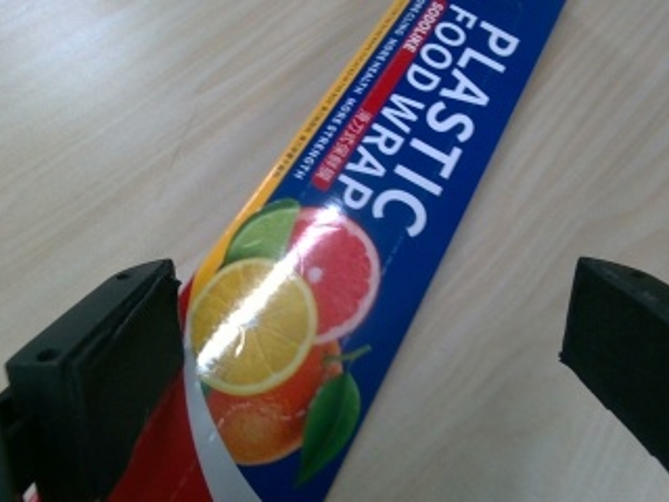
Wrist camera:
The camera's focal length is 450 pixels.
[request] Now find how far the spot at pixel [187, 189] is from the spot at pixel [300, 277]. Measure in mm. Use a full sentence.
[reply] distance from the spot at pixel [300, 277] to the spot at pixel [187, 189] is roughly 86 millimetres
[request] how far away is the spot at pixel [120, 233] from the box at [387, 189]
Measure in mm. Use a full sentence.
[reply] Measured point to point, the box at [387, 189] and the spot at pixel [120, 233] are 101 millimetres apart.
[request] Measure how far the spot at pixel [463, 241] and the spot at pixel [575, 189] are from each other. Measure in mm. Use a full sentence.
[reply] The 3D distance between the spot at pixel [463, 241] and the spot at pixel [575, 189] comes to 59 millimetres.
